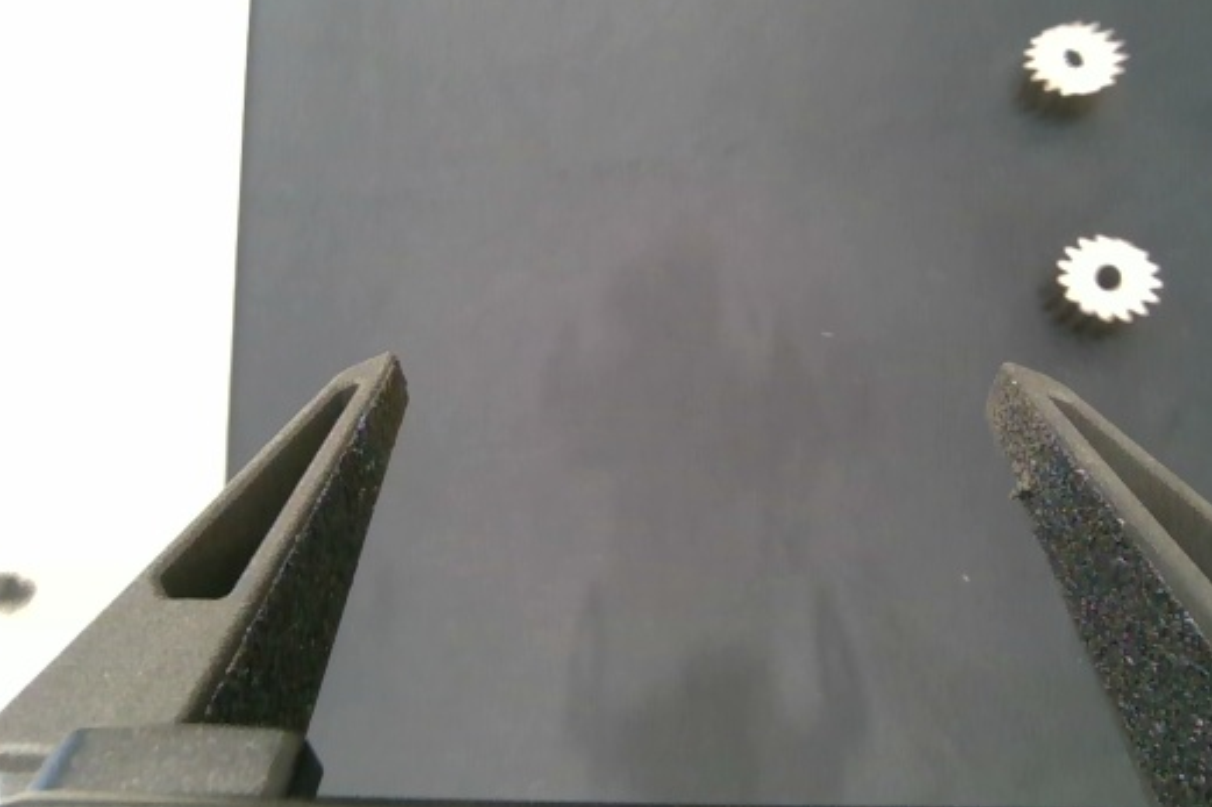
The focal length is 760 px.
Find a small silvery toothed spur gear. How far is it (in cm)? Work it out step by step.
Position in the image: (1078, 56)
Edges: (1027, 59), (1124, 59)
Size in pixels = 1124 - 1027 = 97 px
Physical size ≈ 4.6 cm
Distance = focal length × physical size / size in pixels = 760 × 4.6 / 97 = 36.0 cm
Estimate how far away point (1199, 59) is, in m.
0.392
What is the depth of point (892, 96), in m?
0.407
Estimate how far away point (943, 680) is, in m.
0.323
